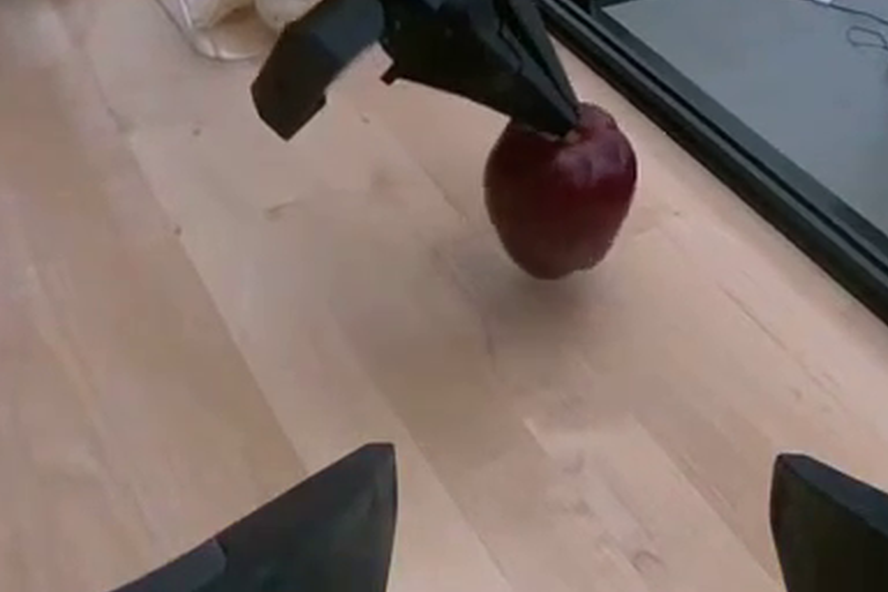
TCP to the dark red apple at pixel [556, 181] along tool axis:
0.252 m
